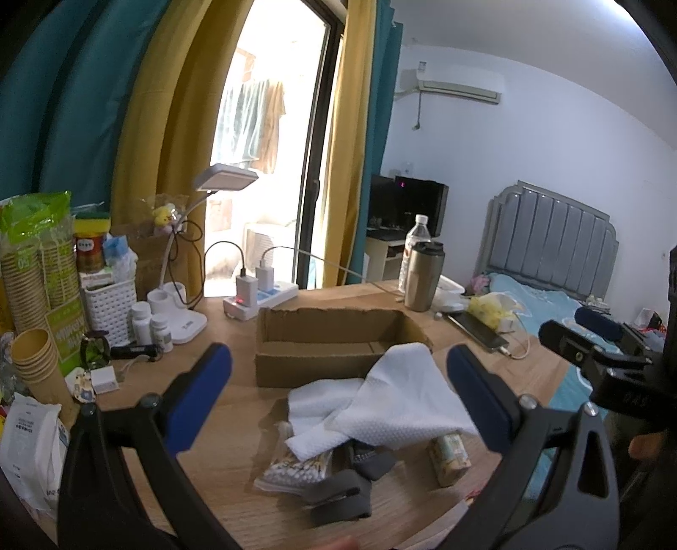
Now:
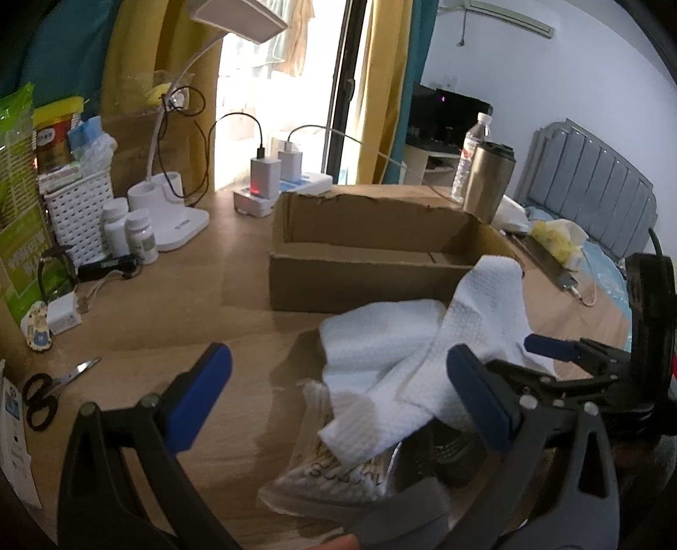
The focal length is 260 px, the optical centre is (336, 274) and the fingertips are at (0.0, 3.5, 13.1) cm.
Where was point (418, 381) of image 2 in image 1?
[340, 419]
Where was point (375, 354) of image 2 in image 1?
[316, 406]
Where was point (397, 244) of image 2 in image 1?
[342, 339]
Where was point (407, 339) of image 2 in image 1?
[335, 398]
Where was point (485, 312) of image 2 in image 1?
[397, 380]
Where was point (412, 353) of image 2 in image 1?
[339, 406]
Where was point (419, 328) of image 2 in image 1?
[344, 393]
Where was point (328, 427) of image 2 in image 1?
[289, 439]
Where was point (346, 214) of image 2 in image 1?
[304, 321]
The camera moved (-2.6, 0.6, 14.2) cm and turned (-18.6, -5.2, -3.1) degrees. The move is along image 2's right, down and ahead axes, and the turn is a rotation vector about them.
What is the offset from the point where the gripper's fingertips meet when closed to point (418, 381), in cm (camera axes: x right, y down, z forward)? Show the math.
In image 1: (340, 419)
Lens distortion: too large to triangulate
Estimated depth ≈ 13.4 cm
Right of the camera ≈ 4.7 cm
Down from the camera ≈ 6.1 cm
From the fingertips = (right, down, depth) − fingertips = (4.7, 6.1, 13.4) − (0.0, 3.5, 13.1) = (4.7, 2.6, 0.3) cm
Would the fingertips close on that exact spot? no
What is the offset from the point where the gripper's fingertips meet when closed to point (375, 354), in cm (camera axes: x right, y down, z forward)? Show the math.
In image 1: (316, 406)
Lens distortion: too large to triangulate
Estimated depth ≈ 16.0 cm
Right of the camera ≈ 2.5 cm
Down from the camera ≈ 5.1 cm
From the fingertips = (right, down, depth) − fingertips = (2.5, 5.1, 16.0) − (0.0, 3.5, 13.1) = (2.5, 1.6, 2.9) cm
Would the fingertips close on that exact spot? no
